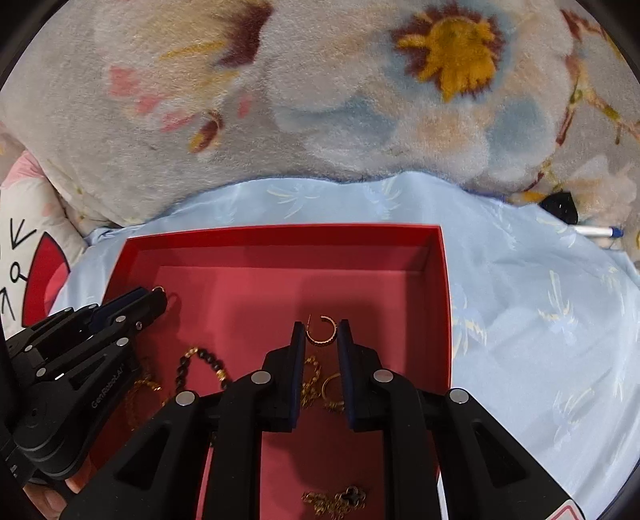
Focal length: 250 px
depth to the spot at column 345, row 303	15 cm.
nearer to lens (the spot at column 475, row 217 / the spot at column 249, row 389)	The spot at column 249, row 389.
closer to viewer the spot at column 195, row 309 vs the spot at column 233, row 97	The spot at column 233, row 97.
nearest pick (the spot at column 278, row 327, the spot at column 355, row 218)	The spot at column 278, row 327.
